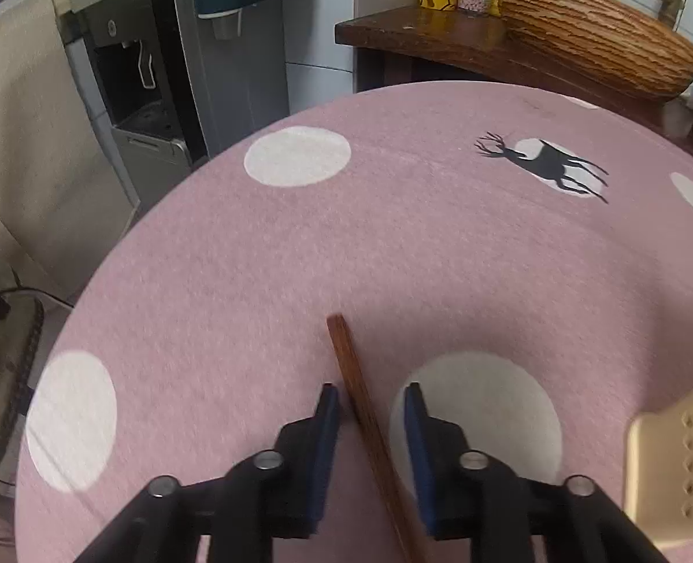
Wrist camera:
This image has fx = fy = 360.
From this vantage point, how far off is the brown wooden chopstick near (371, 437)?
4.7 inches
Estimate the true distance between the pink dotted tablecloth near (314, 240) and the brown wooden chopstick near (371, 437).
3.9 inches
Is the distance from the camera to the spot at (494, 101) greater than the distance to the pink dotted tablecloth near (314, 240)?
yes
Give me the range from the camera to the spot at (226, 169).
8.5 inches
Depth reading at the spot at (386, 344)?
5.6 inches
